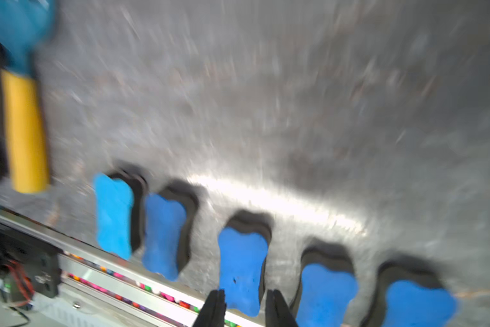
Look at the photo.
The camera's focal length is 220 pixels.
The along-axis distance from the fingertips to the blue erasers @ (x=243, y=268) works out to 2.2 inches.
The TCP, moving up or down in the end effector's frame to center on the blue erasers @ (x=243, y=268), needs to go 1.6 inches down.
